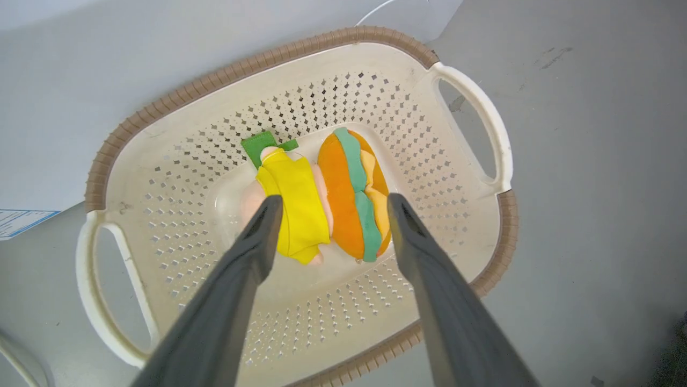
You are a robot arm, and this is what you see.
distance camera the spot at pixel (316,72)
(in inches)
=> 9.6 in
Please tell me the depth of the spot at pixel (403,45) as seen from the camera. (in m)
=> 0.220 m
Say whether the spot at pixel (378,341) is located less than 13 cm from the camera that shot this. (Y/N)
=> N
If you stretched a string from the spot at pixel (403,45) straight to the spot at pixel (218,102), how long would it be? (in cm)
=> 16.6 cm
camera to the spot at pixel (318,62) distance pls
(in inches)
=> 9.2 in
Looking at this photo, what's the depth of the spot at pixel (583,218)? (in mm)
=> 361 mm
